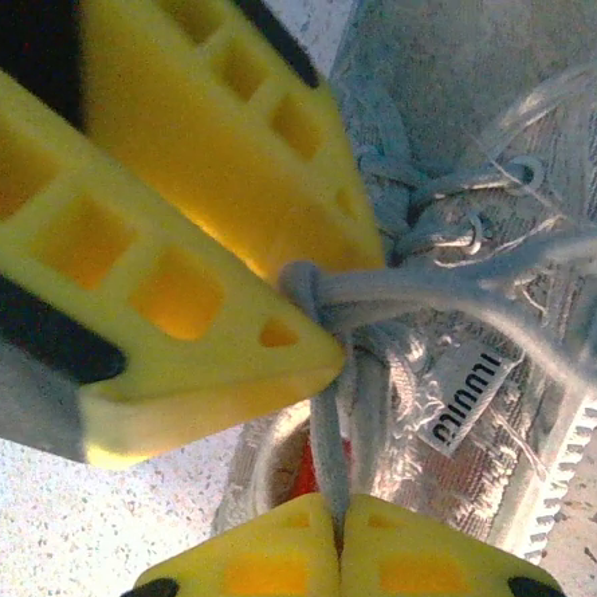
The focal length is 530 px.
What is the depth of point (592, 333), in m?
0.108
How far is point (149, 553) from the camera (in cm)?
23.5
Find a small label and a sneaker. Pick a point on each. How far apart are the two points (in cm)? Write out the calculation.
Small label: at (470, 374), depth ≈ 11.1 cm
Sneaker: at (529, 137), depth ≈ 11.3 cm
Offset across the image ≈ 5.3 cm
Depth offset = 11.3 − 11.1 = 0.2 cm
Straight-line distance = √(offset across the image² + depth offset²) = √(5.3² + 0.2²) = 5.3 cm
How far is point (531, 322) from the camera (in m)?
0.107
